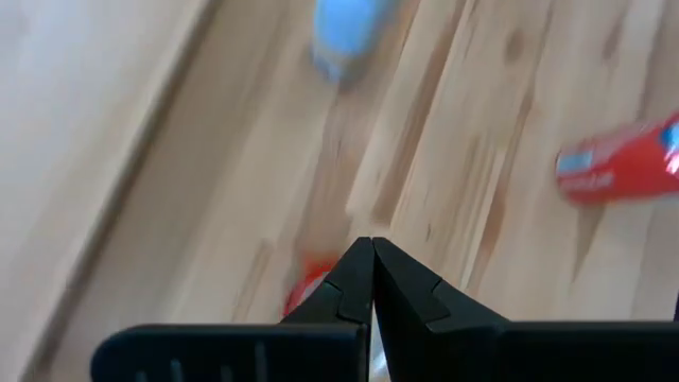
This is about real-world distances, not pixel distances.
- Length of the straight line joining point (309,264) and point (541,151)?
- roughly 25.5 cm
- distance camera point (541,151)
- roughly 34.2 cm
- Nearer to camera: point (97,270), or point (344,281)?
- point (344,281)
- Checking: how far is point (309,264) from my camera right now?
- roughly 29.3 cm
